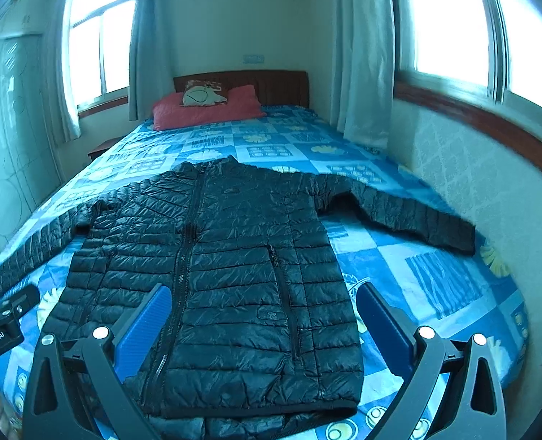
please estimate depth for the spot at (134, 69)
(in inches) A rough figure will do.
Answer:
50 inches.
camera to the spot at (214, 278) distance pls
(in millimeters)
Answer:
307 millimeters.
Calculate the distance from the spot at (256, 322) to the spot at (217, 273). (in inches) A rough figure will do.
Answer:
4 inches.
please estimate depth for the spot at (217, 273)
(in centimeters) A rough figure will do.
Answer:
31 centimeters.
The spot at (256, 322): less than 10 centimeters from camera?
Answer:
No.
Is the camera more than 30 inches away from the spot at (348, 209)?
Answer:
No.
